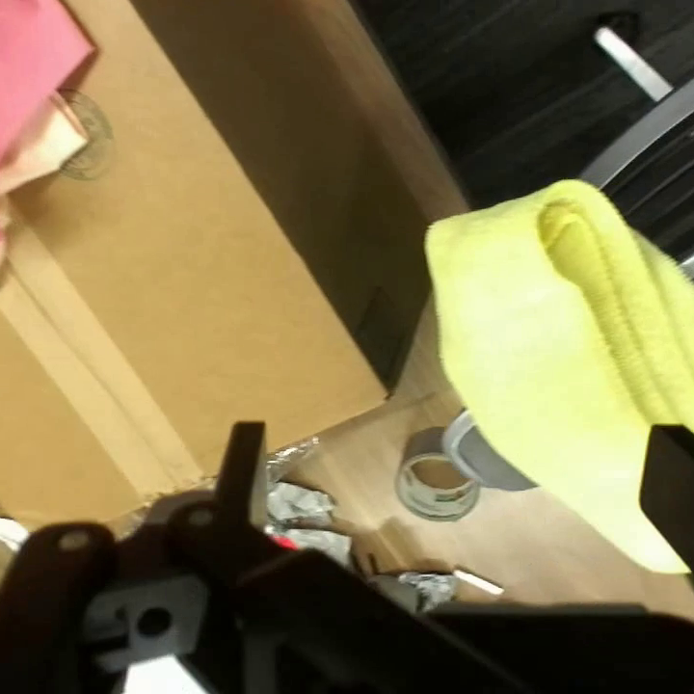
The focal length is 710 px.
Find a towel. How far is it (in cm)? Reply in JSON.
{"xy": [593, 350], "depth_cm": 27.0}
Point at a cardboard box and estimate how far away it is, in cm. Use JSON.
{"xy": [202, 305], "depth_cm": 43.6}
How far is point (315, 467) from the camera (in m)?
0.824
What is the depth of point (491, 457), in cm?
33.7
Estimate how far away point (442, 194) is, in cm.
63.5
